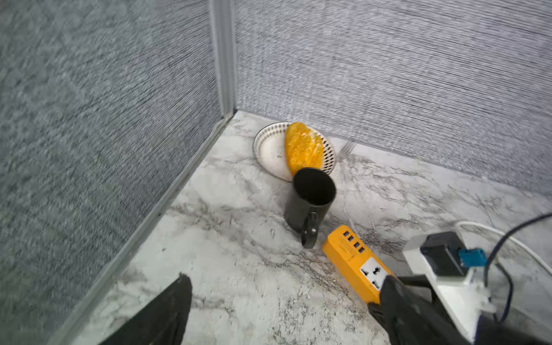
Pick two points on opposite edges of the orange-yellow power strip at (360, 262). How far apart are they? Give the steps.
Actual span ≈ 5.5 cm
Edges: (345, 277), (372, 251)
Span in the image = sqrt((372 - 345)^2 + (277 - 251)^2) = 37 px
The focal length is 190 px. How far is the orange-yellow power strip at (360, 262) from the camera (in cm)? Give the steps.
Depth = focal length * actual span / span in the image = 190 * 5.5 / 37 = 28.2 cm
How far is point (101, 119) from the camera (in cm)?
28.4
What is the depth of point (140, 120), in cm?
34.5
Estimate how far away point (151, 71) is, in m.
0.344
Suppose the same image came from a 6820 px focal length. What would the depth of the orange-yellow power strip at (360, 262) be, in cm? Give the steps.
Depth = focal length * actual span / span in the image = 6820 * 5.5 / 37 = 1013.8 cm
